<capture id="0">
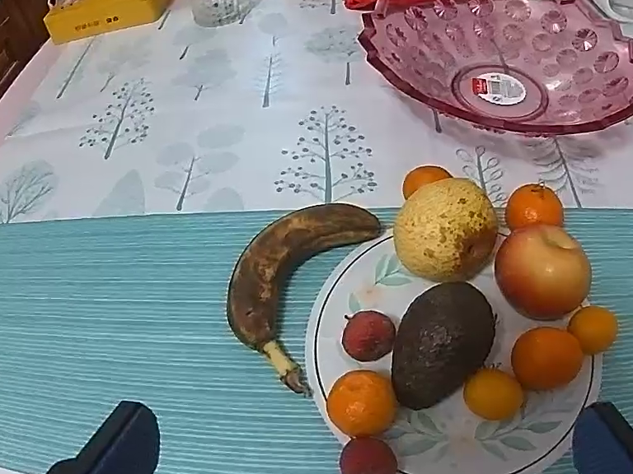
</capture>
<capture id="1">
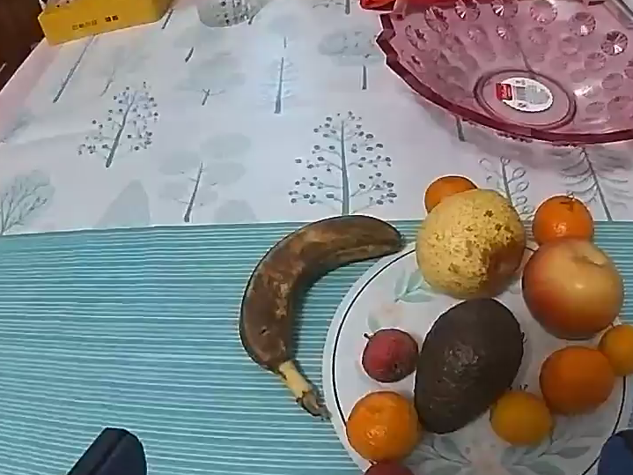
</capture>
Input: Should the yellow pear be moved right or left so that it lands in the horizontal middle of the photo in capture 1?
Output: left
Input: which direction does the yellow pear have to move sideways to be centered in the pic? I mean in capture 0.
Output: left
